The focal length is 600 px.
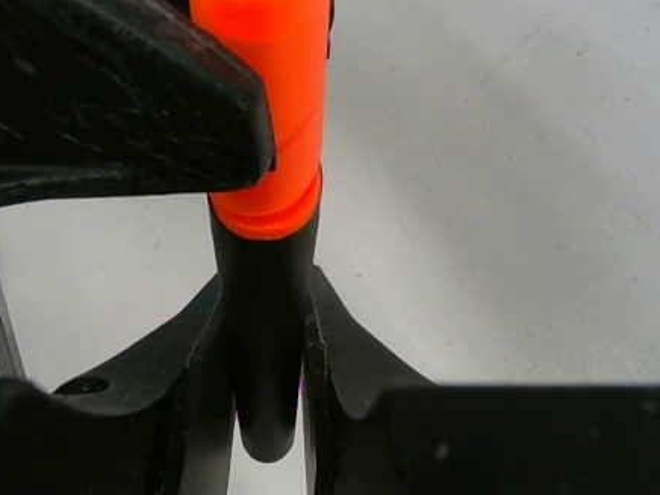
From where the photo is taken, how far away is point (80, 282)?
43.9 centimetres

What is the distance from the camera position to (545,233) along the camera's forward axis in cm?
34.6

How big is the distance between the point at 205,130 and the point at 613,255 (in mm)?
317

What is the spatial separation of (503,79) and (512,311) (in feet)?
0.498

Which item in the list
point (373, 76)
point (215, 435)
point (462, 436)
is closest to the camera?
point (462, 436)

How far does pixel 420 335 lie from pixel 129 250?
223mm

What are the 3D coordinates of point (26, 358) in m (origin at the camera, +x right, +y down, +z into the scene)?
(-0.226, 0.082, 0.433)

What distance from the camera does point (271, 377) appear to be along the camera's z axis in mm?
117

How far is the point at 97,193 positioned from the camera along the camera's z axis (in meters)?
0.068

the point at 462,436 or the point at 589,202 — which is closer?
the point at 462,436

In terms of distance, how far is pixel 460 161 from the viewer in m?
0.376

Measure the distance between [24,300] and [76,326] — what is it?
5.9 centimetres

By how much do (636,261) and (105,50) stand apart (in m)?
0.330

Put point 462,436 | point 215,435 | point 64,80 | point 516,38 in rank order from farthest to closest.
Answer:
point 516,38 > point 215,435 > point 64,80 > point 462,436

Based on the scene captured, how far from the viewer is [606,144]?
35.1 cm

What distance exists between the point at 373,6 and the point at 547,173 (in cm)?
18.5

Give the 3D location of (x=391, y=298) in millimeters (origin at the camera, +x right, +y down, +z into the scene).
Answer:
(36, 31, 362)

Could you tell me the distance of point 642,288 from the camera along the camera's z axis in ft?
1.055

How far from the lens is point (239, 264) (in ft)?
0.303

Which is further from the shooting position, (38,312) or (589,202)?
(38,312)

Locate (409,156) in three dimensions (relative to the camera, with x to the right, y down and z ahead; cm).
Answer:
(5.2, -6.0, 38.8)

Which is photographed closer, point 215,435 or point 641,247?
point 215,435

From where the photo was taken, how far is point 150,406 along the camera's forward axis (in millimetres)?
63
